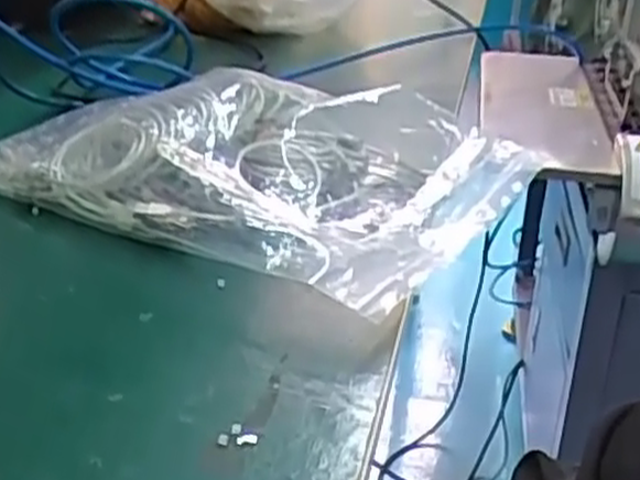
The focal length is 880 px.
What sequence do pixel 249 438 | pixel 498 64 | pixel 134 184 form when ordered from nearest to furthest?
pixel 249 438
pixel 134 184
pixel 498 64

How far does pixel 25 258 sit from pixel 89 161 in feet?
0.435

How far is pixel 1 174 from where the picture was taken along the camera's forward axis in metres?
0.797

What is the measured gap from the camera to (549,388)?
5.324ft

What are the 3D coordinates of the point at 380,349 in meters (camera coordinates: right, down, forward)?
(0.040, 0.072, 0.578)

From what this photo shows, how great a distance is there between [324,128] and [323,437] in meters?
0.419

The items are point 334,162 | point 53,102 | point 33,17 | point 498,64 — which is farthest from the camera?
point 33,17

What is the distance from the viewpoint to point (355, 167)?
833 millimetres

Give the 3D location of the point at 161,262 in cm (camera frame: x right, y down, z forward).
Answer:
(-12.5, 1.8, 69.3)

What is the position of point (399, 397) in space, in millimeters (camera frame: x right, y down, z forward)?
(160, 319, 1769)

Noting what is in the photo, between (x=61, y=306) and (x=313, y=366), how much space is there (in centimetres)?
19.3

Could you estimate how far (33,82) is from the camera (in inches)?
42.32

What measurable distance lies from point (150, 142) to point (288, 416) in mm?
346

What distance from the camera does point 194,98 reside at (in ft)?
2.695

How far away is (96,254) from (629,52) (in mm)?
665

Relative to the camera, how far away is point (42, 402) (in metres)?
0.510

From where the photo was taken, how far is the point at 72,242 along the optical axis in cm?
72.7

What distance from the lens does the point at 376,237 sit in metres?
0.685

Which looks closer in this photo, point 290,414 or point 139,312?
point 290,414

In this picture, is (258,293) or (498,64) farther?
(498,64)

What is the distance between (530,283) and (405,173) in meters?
1.129

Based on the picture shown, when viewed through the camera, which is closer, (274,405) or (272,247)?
(274,405)

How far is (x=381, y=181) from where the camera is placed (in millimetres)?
811
